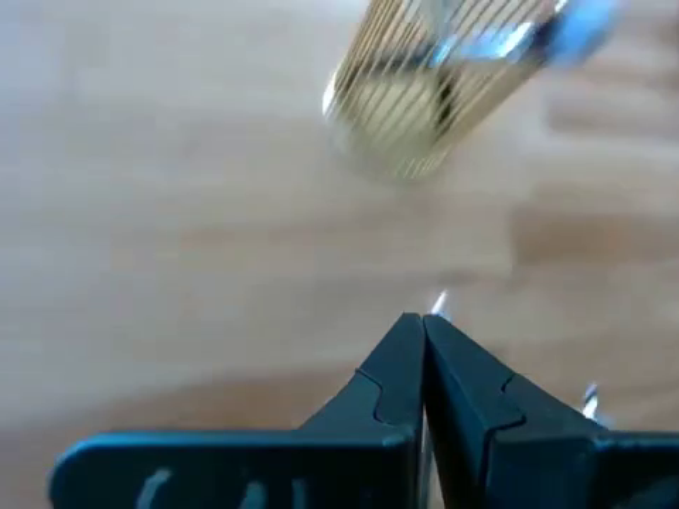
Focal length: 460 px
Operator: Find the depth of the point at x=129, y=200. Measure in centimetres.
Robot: ~21.8 cm.
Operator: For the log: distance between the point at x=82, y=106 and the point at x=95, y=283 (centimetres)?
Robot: ~8.2 cm.
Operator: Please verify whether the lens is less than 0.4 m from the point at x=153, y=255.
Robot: Yes.
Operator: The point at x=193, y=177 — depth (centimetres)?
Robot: ~22.8 cm.
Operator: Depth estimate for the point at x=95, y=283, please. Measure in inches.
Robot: ~8.1 in.
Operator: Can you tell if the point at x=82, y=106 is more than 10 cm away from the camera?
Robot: Yes.
